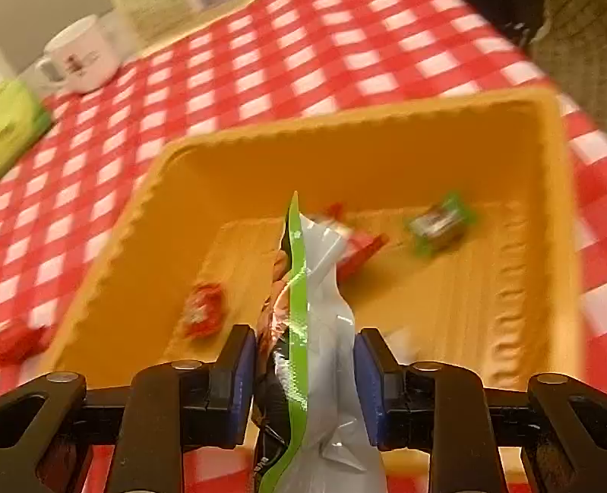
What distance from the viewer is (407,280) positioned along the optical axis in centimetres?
32.8

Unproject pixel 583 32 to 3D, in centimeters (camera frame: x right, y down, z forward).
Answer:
(50.8, -37.8, 88.3)

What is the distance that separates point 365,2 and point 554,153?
414 millimetres

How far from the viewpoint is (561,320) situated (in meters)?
0.204

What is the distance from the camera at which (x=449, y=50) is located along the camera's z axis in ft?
1.556

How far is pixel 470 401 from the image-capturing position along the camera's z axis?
8.5cm

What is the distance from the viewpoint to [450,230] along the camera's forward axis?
0.324 meters

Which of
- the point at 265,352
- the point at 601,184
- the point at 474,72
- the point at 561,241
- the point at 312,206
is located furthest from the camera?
the point at 474,72

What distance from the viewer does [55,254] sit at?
1.605 feet

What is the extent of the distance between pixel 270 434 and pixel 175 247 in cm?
28.4

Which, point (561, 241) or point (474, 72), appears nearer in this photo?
point (561, 241)

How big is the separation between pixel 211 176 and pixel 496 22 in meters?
0.976

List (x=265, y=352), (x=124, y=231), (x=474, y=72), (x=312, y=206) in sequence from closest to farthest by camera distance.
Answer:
(x=265, y=352)
(x=124, y=231)
(x=312, y=206)
(x=474, y=72)

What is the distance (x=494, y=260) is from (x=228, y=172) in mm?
191

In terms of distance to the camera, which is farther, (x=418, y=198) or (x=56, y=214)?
(x=56, y=214)

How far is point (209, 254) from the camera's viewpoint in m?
0.406

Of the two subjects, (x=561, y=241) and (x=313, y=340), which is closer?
(x=313, y=340)

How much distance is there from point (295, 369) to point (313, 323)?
15 mm

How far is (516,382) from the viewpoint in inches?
10.20

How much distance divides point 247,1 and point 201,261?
465 millimetres

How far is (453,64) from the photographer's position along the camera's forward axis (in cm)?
45.6

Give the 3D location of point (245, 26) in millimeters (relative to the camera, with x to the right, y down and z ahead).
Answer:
(-73, -274, 670)

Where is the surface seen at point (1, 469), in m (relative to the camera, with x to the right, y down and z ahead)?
(-0.038, 0.029, 0.060)
